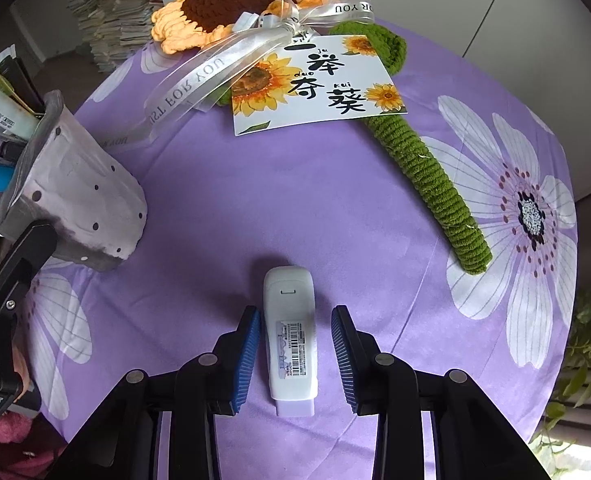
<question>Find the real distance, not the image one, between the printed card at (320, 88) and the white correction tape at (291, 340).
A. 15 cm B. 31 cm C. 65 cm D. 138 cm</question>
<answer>A</answer>
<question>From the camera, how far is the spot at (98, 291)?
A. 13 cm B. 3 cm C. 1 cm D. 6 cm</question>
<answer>A</answer>
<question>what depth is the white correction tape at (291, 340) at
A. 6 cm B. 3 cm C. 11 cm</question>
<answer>C</answer>
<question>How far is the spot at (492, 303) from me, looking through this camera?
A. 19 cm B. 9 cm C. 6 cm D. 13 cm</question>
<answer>D</answer>
